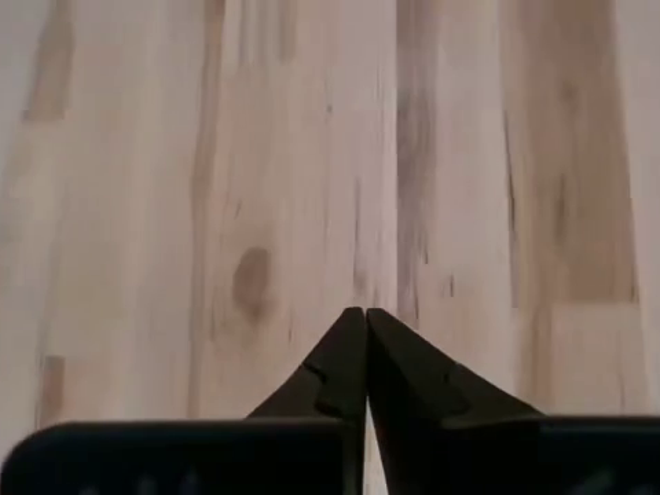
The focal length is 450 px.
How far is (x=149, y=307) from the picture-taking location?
0.211 metres

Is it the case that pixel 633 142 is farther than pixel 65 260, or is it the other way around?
pixel 65 260

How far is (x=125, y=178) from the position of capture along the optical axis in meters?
0.226

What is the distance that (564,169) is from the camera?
17.5cm

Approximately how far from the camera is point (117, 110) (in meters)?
0.234

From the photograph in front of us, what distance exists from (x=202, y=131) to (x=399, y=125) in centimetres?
9.6

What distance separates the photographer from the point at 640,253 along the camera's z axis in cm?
16.4

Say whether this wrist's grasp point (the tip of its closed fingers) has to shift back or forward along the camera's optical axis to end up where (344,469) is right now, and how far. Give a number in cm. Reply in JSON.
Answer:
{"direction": "back", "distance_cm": 7.4}

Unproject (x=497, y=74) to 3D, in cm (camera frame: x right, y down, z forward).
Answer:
(7.0, -7.3, 18.8)

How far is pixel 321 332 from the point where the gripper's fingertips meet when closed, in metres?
0.082

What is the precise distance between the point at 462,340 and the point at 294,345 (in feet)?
0.227

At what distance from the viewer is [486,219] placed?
182 mm

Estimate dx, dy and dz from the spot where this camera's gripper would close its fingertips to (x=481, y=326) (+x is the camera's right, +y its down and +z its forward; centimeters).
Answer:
(5.1, 1.3, 6.9)

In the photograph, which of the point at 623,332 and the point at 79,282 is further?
the point at 79,282

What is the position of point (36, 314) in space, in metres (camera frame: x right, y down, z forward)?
(-0.152, 0.035, 0.227)

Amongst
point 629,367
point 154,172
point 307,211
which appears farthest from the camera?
point 154,172

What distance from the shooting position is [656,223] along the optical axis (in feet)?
0.538

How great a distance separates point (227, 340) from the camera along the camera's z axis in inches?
7.81

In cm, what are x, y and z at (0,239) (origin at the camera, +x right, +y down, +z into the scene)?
(-18.2, -0.4, 24.1)

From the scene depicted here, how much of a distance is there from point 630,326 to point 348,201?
0.383ft

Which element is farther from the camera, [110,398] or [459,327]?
[110,398]

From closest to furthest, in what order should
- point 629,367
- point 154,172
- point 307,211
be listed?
point 629,367 → point 307,211 → point 154,172

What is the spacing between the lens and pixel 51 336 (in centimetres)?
22.2

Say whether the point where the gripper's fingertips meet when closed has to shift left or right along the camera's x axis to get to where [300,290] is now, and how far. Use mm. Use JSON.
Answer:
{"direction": "left", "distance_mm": 22}

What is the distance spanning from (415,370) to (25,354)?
0.232 meters

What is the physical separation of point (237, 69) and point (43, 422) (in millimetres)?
199

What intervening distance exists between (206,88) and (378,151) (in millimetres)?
95
